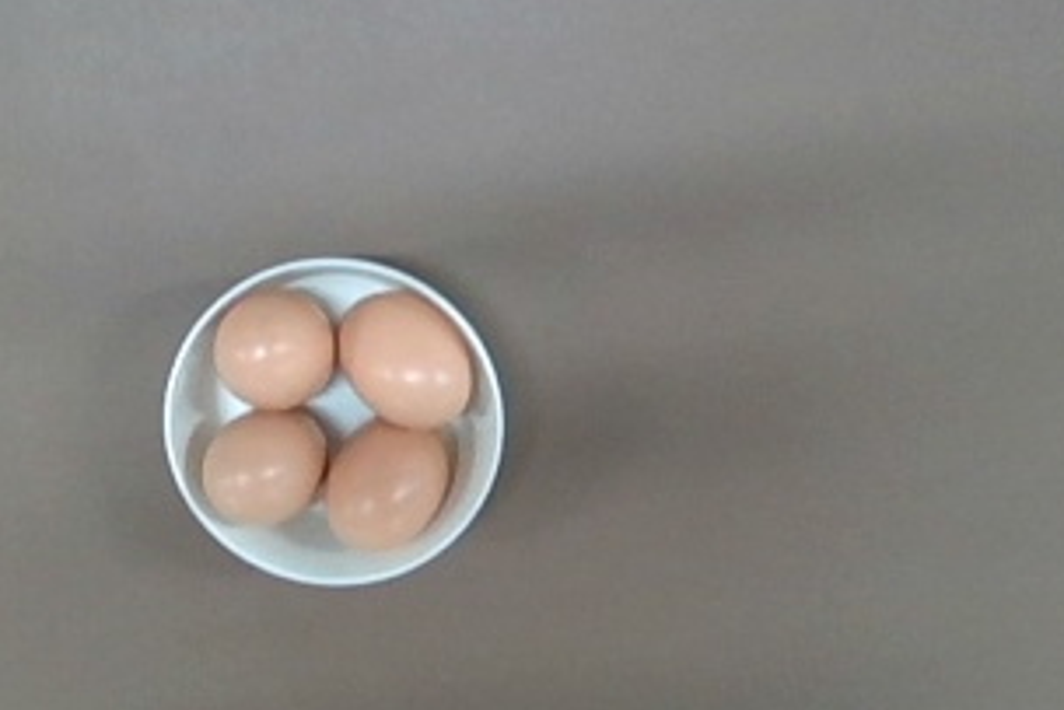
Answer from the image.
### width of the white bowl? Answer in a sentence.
The span of the white bowl from edge to edge is 11.9 centimetres.

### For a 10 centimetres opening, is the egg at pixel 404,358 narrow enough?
Yes.

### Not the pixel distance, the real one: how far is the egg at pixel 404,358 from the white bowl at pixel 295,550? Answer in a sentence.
From the egg at pixel 404,358 to the white bowl at pixel 295,550 it is 8.4 centimetres.

